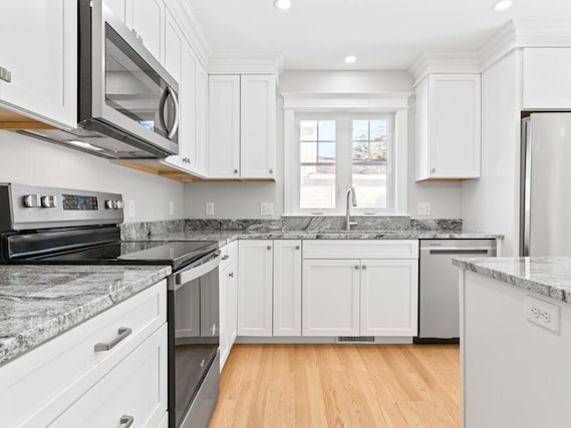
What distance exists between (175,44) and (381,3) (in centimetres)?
131

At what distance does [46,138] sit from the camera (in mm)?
1545

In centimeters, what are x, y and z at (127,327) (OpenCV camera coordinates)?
(-41, 29, 96)

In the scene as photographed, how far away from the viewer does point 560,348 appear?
0.91m

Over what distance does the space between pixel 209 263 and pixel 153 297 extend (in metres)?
0.61

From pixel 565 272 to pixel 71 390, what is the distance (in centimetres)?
133

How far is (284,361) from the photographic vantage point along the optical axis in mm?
2594

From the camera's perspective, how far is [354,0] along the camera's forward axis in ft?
7.54

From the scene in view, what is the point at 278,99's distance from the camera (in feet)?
11.3

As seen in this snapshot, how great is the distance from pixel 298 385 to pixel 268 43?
8.04ft

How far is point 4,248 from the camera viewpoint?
4.12 feet

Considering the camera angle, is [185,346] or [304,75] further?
[304,75]

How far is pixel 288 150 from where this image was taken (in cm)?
342

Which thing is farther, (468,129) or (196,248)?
(468,129)

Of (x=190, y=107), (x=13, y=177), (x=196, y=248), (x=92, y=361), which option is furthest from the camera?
(x=190, y=107)

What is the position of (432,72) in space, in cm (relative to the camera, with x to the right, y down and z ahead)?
(122, -118, 307)

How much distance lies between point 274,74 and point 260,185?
98 cm

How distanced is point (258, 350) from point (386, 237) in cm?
131

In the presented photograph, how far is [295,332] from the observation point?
9.47 ft

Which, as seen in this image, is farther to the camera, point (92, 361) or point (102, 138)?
point (102, 138)

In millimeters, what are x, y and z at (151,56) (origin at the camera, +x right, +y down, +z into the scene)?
(-593, -696, 1641)

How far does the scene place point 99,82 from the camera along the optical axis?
121cm

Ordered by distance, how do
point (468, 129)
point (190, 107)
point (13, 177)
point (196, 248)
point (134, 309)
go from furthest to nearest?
point (468, 129)
point (190, 107)
point (196, 248)
point (13, 177)
point (134, 309)
